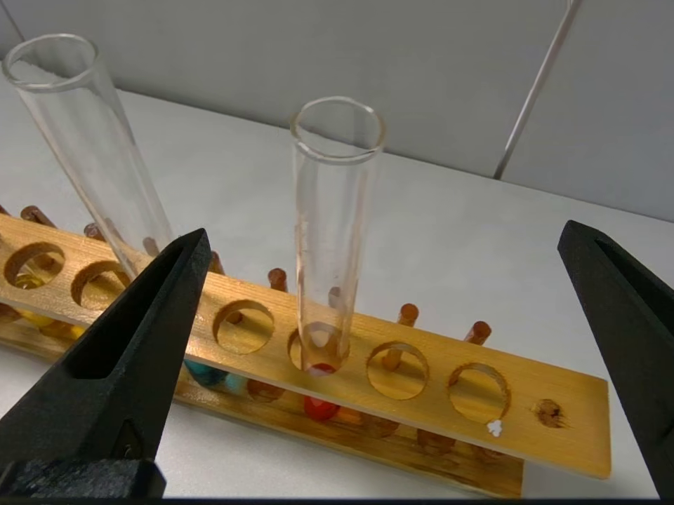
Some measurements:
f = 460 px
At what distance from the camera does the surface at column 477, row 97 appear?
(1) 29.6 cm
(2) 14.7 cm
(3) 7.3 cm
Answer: (1) 29.6 cm
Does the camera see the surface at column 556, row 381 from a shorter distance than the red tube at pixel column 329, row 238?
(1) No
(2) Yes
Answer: (1) No
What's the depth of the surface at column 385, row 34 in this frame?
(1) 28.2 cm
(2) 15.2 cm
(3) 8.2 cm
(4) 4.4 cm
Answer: (1) 28.2 cm
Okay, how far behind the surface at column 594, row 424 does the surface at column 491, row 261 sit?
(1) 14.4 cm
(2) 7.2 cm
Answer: (1) 14.4 cm
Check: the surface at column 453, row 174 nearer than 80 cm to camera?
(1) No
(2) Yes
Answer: (2) Yes
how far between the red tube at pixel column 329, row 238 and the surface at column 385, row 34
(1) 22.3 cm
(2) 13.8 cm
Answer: (1) 22.3 cm
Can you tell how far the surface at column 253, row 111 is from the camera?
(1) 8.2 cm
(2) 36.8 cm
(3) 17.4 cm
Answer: (2) 36.8 cm
